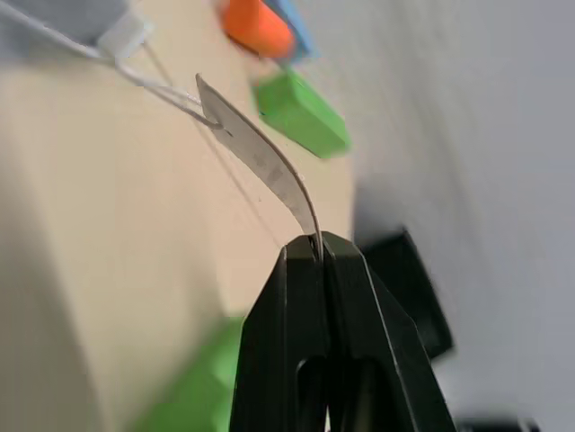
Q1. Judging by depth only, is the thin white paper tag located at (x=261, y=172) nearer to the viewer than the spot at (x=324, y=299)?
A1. no

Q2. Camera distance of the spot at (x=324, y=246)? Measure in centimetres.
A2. roughly 8.2 centimetres

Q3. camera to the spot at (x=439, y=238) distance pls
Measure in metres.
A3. roughly 0.830 metres

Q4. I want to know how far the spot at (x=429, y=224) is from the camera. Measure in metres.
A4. roughly 0.824 metres

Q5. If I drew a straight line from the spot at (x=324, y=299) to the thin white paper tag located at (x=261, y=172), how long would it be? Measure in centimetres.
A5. roughly 3.9 centimetres

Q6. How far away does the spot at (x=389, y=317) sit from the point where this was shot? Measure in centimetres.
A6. roughly 6.4 centimetres

